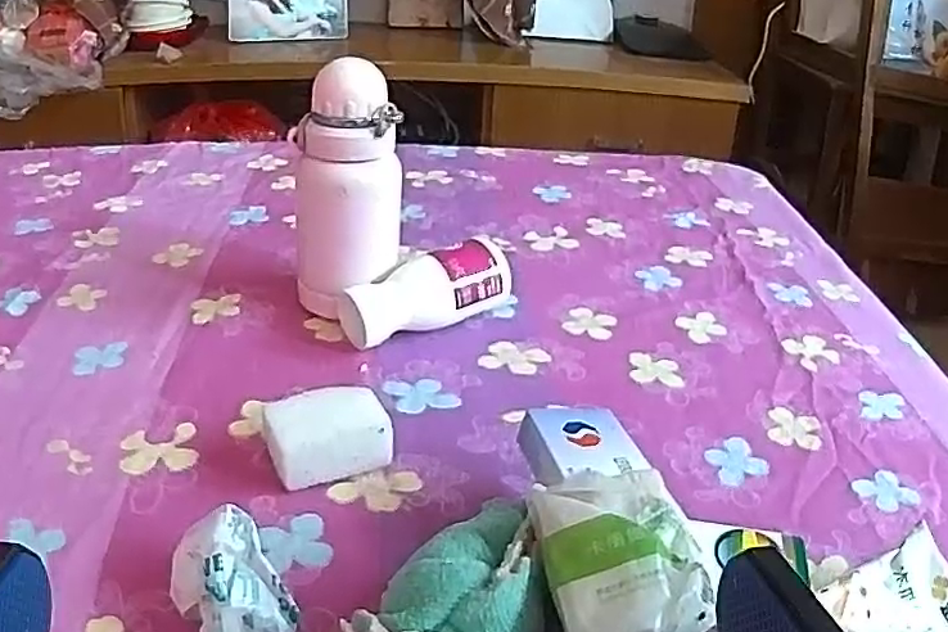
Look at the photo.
<question>Is the pink bottle at (348, 180) more than 9.3 centimetres in width? Write 1 for yes and 0 for no.</question>
<answer>0</answer>
<question>What is the distance between the camera and the pink bottle at (348, 180)?</question>
<answer>Depth: 47.6 centimetres.</answer>
<question>Whats the length of the pink bottle at (348, 180)</question>
<answer>About 14.5 centimetres, I think.</answer>
